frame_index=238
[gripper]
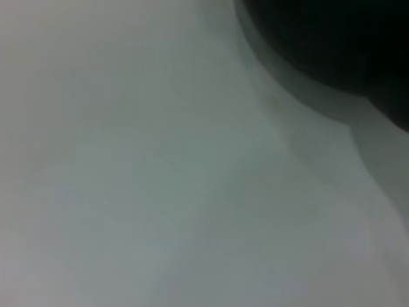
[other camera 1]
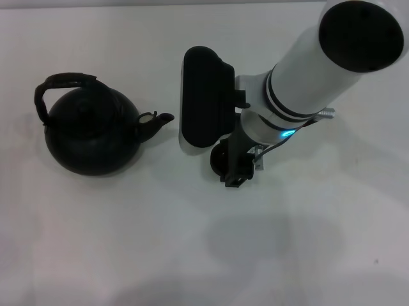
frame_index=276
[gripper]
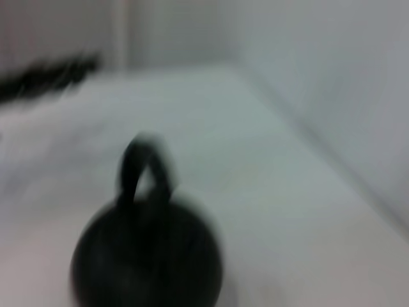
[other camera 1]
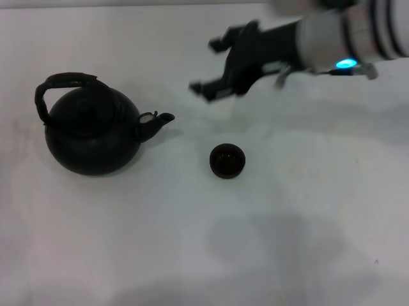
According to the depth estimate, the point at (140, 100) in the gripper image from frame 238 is 0.227 metres from the camera.
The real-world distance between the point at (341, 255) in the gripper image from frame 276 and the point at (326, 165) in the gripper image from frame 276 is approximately 0.150 metres.
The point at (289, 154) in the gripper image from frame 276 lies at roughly 0.551 metres from the camera.
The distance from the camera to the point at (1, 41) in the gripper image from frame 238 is 0.220 metres.
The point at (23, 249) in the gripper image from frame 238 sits 0.200 metres from the camera.
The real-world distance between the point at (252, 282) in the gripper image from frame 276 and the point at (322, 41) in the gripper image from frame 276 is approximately 0.321 metres.
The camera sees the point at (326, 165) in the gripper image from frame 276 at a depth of 0.534 metres.
